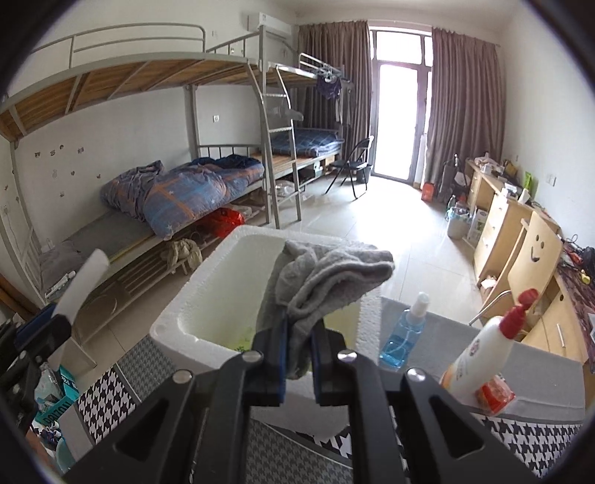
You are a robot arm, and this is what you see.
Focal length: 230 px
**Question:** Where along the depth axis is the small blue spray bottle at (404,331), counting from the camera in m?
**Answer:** Roughly 0.25 m.

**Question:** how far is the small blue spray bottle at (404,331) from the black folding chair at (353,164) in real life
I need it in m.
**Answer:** Roughly 2.81 m.

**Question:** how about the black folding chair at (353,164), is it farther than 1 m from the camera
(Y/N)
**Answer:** Y.

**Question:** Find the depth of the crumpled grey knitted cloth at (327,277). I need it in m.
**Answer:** Roughly 0.11 m.

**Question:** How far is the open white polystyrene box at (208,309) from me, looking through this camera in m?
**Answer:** Roughly 0.21 m.

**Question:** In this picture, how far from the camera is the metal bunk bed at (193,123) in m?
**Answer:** Roughly 1.99 m.

